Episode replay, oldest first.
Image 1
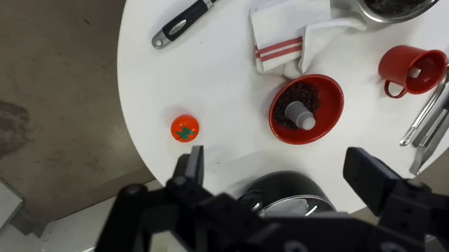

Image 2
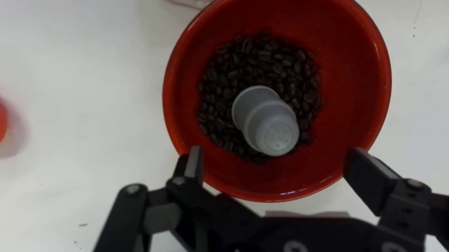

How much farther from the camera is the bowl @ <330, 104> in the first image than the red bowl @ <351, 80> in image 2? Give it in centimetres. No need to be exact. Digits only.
36

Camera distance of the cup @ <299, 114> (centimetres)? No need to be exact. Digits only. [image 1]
54

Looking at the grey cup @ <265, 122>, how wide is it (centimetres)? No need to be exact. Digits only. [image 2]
4

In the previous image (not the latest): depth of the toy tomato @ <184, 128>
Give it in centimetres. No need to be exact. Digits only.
53

